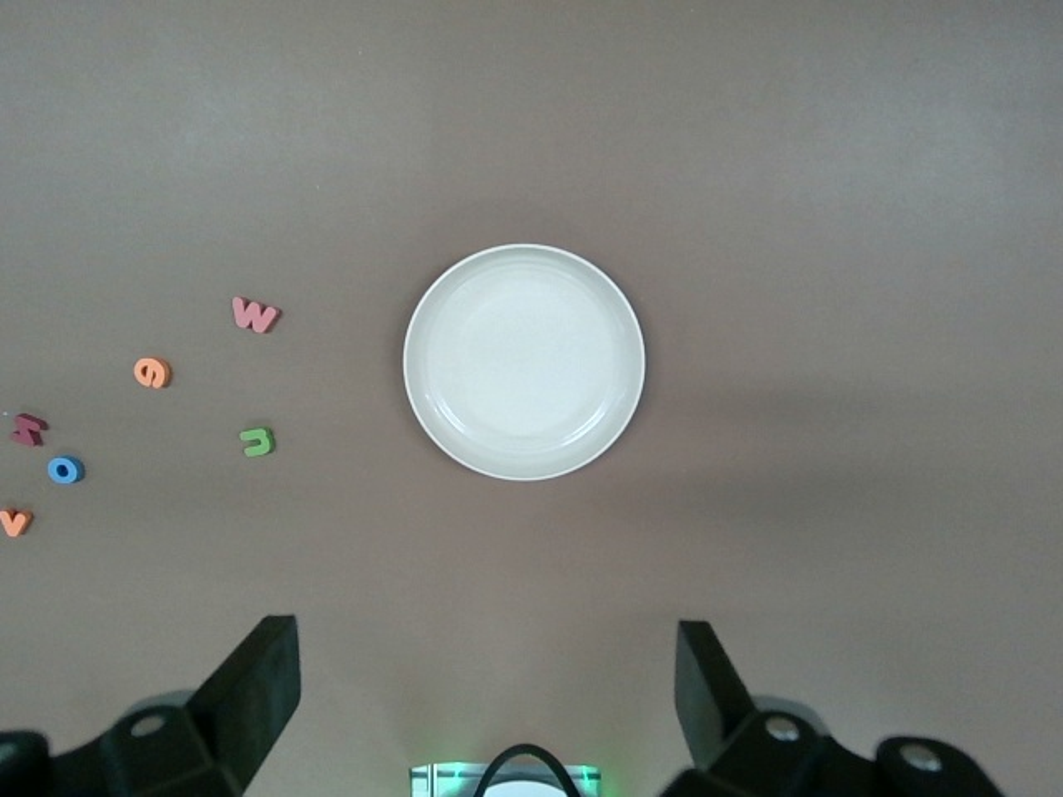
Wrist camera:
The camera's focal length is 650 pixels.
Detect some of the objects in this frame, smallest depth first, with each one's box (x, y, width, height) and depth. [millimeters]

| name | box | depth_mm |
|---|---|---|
| pink letter w | [233, 297, 48, 37] | 533 |
| white plate | [404, 244, 240, 236] | 546 |
| blue letter o | [48, 457, 37, 28] | 570 |

